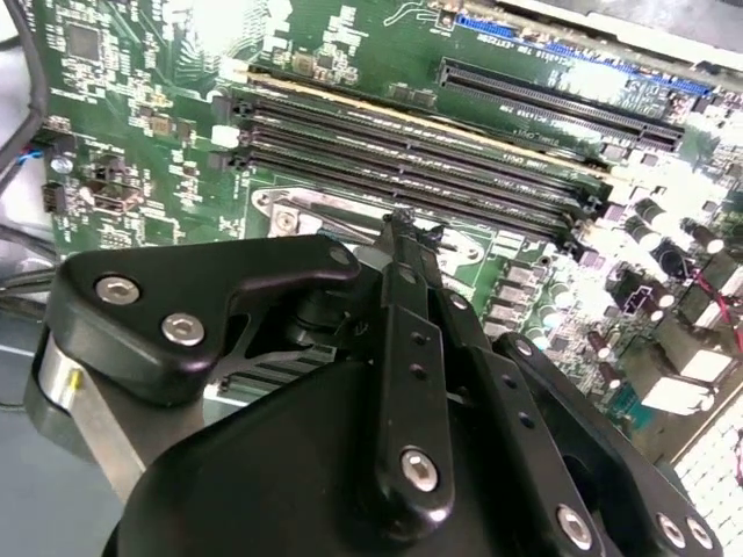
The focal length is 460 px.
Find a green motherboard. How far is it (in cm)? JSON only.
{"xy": [447, 139], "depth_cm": 17.6}
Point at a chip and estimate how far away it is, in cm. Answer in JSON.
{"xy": [84, 41], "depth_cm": 17.0}
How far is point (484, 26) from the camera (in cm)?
15.6
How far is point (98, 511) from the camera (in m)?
0.192
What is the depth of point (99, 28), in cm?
16.8
